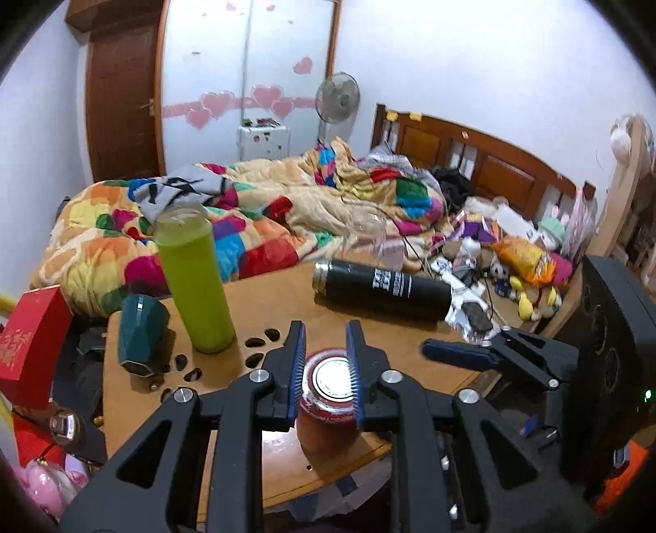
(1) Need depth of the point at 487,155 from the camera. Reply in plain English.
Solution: Close to 40.3 inches.
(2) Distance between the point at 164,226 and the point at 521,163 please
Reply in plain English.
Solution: Around 53.1 inches.
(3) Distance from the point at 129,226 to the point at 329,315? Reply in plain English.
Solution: 31.4 inches or so.
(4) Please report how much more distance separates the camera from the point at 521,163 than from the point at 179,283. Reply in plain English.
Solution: Roughly 25.6 inches farther from the camera.
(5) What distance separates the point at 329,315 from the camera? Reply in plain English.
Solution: Maybe 14.6 inches.
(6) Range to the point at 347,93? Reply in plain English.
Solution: Looks like 63.4 inches.
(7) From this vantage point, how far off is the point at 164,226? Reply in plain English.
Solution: It's about 7.7 inches away.
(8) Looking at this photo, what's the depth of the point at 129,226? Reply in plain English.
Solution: About 26.7 inches from the camera.
